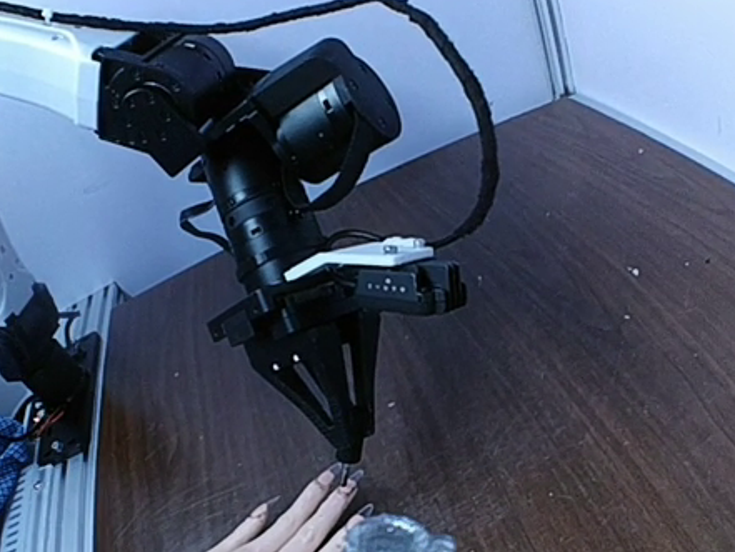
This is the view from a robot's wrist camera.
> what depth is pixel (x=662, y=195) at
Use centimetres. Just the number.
51.9
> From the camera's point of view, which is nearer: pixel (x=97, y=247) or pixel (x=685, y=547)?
pixel (x=685, y=547)
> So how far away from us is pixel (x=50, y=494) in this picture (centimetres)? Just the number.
47.2
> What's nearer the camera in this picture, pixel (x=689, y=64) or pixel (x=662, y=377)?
pixel (x=662, y=377)
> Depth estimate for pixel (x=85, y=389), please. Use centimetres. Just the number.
57.5
